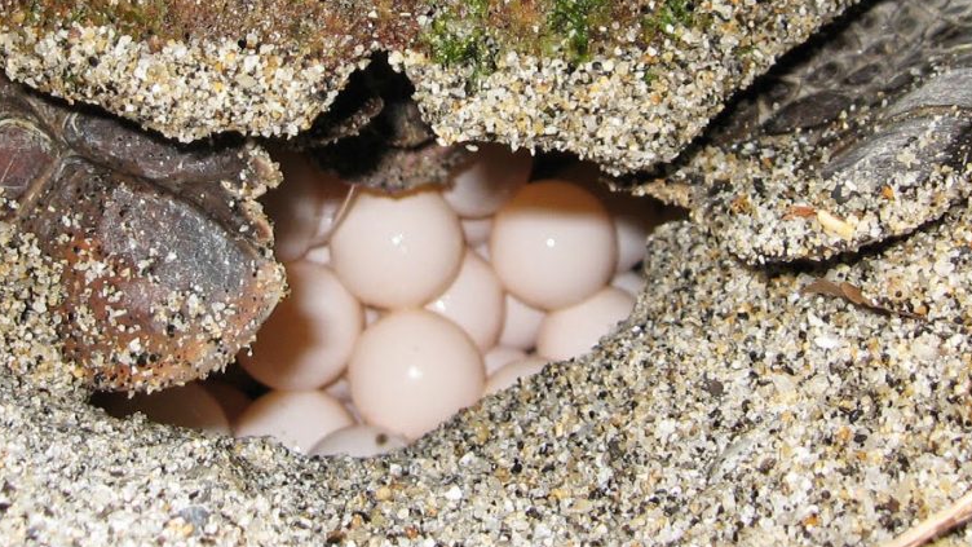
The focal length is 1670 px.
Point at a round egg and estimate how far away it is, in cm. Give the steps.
Position in the image: (414, 371)
Opposite edges: (349, 388), (481, 354)
Span in pixels = sqrt((481 - 349)^2 + (388 - 354)^2) = 136 px
Real span ≈ 4.2 cm
Distance from the camera = focal length * real span / span in pixels = 1670 * 4.2 / 136 = 51.6 cm
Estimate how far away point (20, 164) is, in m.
0.44
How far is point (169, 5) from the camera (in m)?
0.40
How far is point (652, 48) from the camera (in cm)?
40.9
